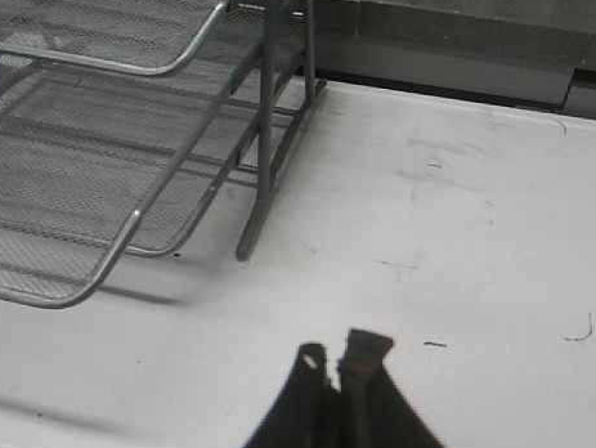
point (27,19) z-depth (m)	0.42
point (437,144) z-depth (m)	0.61
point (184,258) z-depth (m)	0.48
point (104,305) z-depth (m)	0.44
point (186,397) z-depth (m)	0.39
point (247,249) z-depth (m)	0.48
